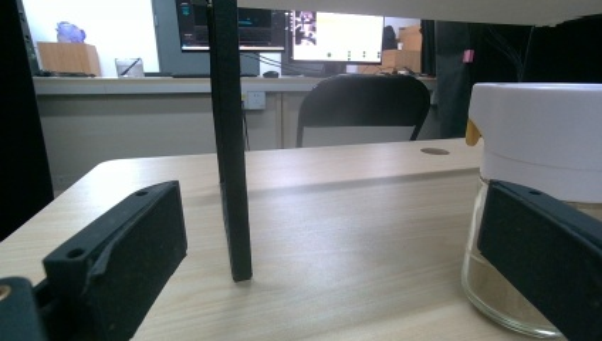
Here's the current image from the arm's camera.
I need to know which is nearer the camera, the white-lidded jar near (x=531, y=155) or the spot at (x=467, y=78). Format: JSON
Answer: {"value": "white-lidded jar near (x=531, y=155)"}
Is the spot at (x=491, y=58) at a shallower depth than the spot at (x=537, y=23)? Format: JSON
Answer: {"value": false}
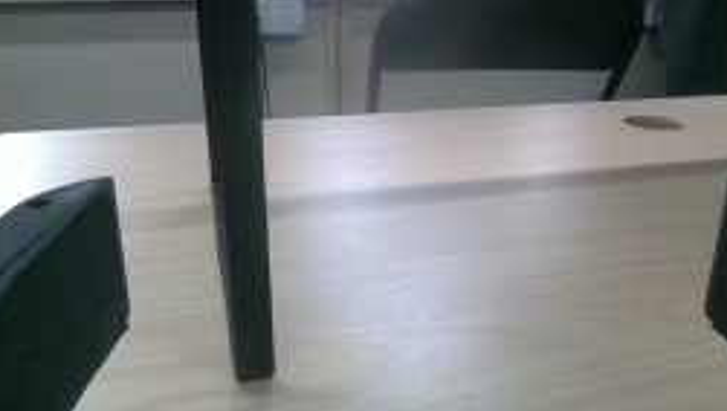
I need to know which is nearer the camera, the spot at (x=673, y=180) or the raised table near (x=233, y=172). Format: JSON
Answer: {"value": "raised table near (x=233, y=172)"}
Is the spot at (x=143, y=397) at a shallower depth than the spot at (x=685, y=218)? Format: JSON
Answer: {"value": true}
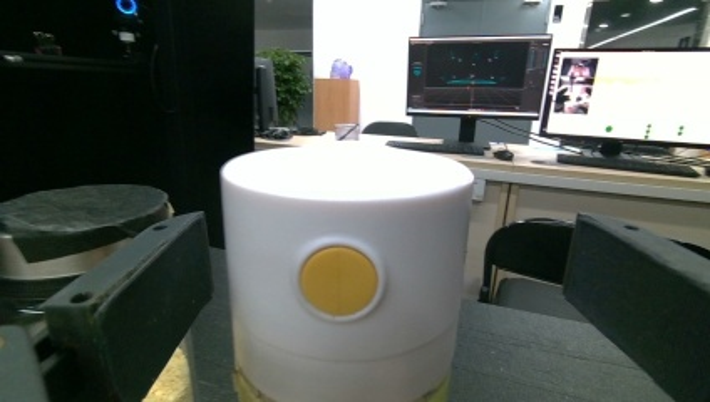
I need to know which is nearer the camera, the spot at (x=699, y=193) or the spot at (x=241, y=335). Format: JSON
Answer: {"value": "spot at (x=241, y=335)"}
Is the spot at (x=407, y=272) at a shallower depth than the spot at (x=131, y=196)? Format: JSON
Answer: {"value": true}
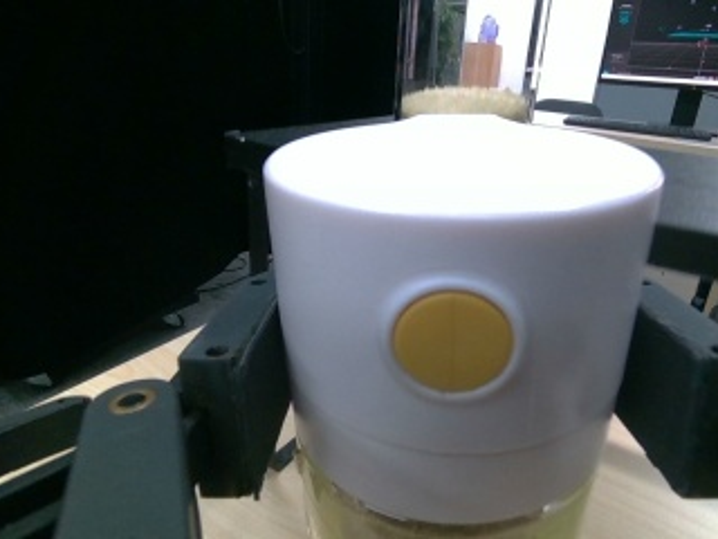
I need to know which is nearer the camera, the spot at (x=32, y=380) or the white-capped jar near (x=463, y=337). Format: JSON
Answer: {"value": "white-capped jar near (x=463, y=337)"}
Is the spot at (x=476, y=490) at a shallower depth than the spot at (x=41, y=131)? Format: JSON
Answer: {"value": true}
